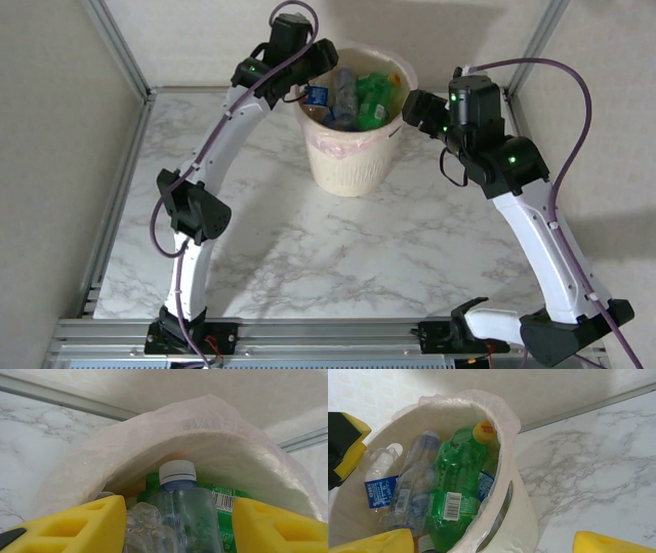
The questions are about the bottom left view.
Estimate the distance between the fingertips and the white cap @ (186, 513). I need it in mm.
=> 71 millimetres
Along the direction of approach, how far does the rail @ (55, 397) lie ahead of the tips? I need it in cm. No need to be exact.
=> 32 centimetres
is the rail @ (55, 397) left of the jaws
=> yes
